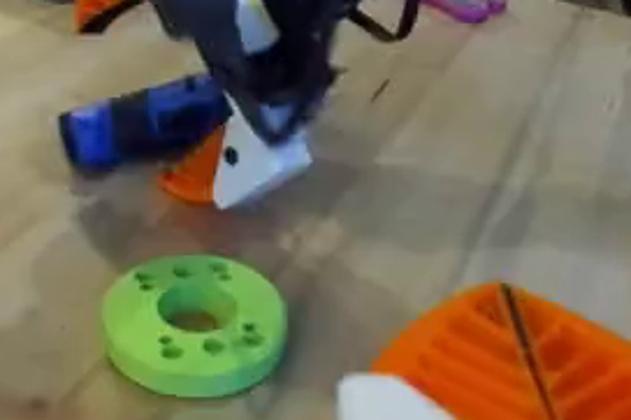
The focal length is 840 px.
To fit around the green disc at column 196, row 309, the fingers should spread 86 millimetres.
